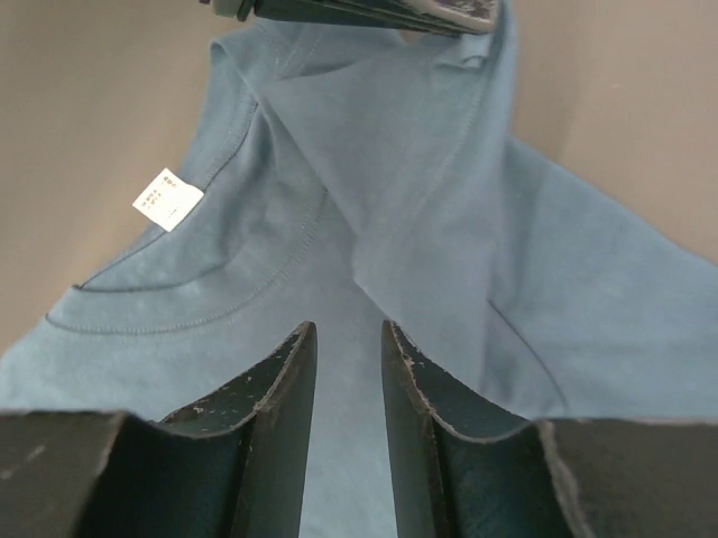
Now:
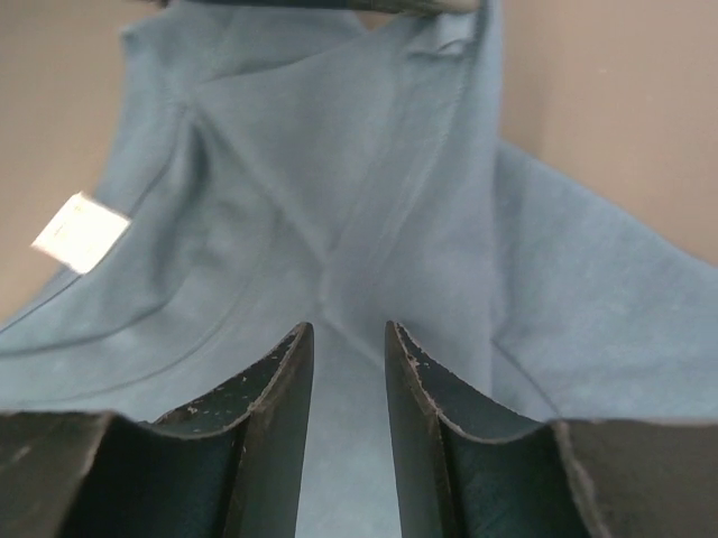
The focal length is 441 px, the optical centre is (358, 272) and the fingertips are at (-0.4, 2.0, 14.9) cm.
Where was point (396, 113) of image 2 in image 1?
[425, 114]
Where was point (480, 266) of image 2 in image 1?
[485, 247]
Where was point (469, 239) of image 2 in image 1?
[477, 224]
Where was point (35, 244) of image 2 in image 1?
[133, 205]
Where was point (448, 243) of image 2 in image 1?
[458, 227]
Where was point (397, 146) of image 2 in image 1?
[423, 142]
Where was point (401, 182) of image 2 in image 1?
[423, 172]
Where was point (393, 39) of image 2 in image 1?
[426, 51]
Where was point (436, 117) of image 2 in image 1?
[457, 119]
